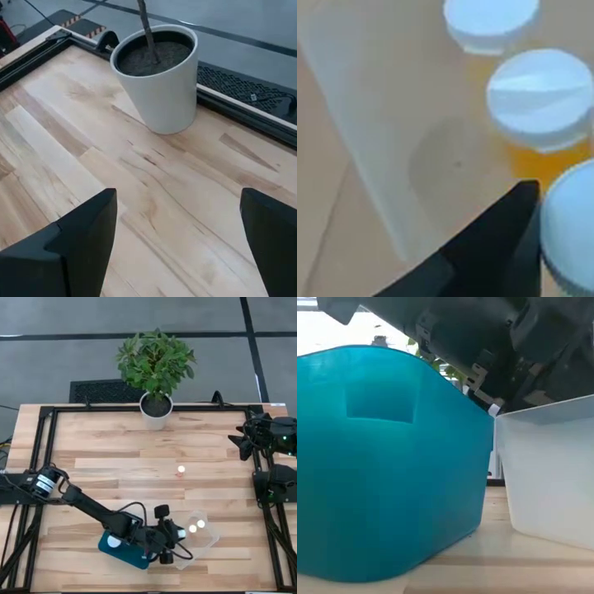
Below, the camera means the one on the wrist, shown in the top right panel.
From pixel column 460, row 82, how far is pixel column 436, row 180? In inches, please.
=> 1.8 inches
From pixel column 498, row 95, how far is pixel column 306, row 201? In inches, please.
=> 4.0 inches
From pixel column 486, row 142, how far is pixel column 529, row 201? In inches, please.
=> 4.3 inches
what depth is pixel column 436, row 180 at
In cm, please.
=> 19.9 centimeters
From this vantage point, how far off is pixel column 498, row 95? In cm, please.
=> 13.0 centimeters
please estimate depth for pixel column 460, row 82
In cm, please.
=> 22.3 centimeters
